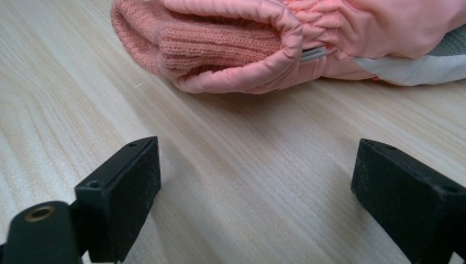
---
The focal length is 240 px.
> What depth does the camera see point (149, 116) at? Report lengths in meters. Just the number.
0.120
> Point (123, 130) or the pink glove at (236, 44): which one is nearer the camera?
pink glove at (236, 44)
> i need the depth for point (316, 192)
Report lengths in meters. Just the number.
0.103
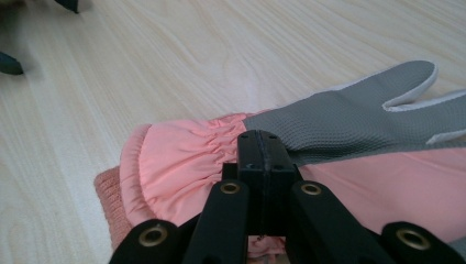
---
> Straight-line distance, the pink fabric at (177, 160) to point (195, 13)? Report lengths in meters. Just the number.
0.160
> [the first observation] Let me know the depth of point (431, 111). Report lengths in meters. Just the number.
0.122
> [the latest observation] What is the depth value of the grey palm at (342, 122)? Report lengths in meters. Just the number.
0.135
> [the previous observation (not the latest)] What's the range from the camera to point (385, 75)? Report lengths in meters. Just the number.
0.119
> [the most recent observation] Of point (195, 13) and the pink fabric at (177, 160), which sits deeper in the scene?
point (195, 13)
